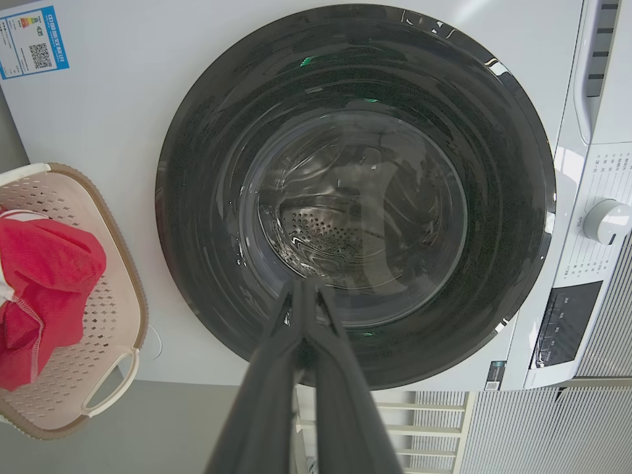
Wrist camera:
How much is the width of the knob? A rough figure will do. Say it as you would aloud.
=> Five centimetres
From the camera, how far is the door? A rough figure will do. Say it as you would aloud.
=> Forty-one centimetres
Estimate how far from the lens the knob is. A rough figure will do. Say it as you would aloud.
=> Thirty-six centimetres
